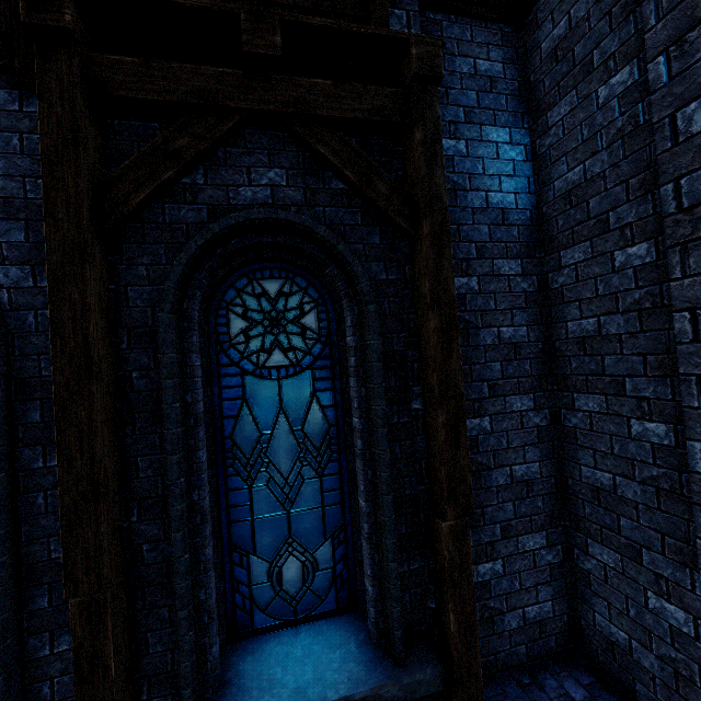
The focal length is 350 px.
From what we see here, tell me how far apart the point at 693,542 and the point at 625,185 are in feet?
9.65

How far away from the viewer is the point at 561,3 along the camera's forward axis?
351cm

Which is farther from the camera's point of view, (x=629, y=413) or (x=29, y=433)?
(x=629, y=413)

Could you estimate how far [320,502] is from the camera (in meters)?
3.67

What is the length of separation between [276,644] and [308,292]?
11.4 ft

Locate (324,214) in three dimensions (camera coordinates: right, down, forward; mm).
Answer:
(-251, -1328, 3414)

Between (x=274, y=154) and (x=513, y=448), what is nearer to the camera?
(x=274, y=154)

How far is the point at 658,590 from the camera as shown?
118 inches

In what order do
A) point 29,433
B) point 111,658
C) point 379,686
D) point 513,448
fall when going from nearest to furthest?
point 111,658
point 29,433
point 379,686
point 513,448

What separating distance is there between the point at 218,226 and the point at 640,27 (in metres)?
3.78

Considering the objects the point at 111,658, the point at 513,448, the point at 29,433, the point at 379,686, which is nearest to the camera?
the point at 111,658

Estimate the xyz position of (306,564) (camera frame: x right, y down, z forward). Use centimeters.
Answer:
(-46, 221, 361)

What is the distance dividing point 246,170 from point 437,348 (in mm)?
2411

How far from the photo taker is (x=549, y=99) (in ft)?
12.2

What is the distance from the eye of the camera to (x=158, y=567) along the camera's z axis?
294 cm

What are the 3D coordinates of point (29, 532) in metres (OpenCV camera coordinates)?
(-2.51, 1.42, 2.74)

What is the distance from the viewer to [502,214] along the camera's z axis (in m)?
3.89

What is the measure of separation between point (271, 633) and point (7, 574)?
2290 millimetres

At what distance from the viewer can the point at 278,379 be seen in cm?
363

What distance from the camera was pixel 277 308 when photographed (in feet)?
12.0

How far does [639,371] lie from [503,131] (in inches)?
114

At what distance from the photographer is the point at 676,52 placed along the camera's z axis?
100 inches

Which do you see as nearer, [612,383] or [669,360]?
[669,360]
